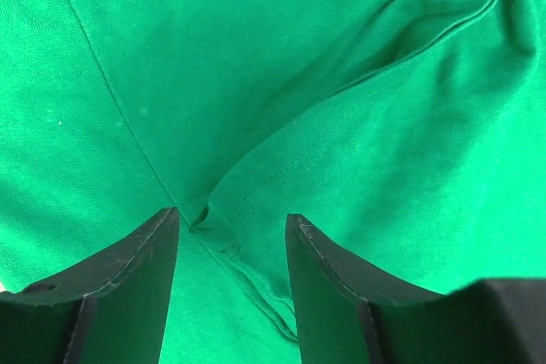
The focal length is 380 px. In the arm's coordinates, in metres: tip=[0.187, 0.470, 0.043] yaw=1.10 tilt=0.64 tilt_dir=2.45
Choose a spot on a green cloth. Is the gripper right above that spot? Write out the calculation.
Green cloth: pixel (295, 99)
Where the gripper would land: (225, 209)
Gap right in the picture ~ 0.028 m
Gap up in the picture ~ 0.046 m
Picture right, in the arm's axes = (cos(yaw), sin(yaw)) = (cos(1.10), sin(1.10)) = (0.454, 0.891)
Picture up, in the arm's axes = (-sin(yaw), cos(yaw)) = (-0.891, 0.454)
Move = gap right * picture right + gap up * picture up = 0.028 * (0.454, 0.891) + 0.046 * (-0.891, 0.454) = (-0.028, 0.046) m
Goal = tip + move = (0.187, 0.470) + (-0.028, 0.046) = (0.159, 0.516) m
Distance to move = sqrt((-0.028)**2 + 0.046**2) = 0.054 m
Lined up (within 0.02 m)? 0.054 >= 0.02, so no
